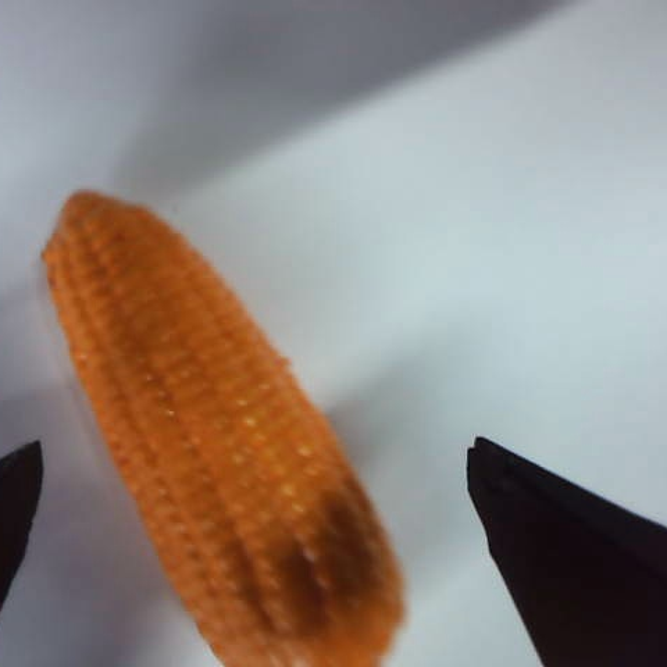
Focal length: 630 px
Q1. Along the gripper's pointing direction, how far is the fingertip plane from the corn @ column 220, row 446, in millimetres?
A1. 10

